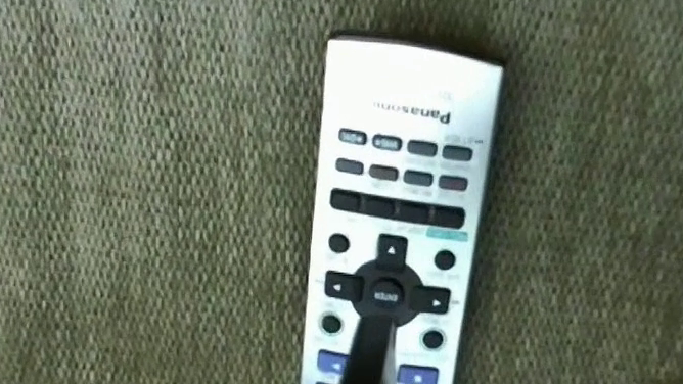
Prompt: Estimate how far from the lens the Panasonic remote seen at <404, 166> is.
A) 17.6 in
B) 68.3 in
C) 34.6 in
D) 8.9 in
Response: D

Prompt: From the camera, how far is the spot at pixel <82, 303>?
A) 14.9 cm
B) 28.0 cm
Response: B

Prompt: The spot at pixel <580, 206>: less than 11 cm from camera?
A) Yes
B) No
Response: B

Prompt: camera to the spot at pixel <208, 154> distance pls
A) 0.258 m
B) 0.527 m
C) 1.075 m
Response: A

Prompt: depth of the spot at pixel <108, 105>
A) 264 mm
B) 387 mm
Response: A

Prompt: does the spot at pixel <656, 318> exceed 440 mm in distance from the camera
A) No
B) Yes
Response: A

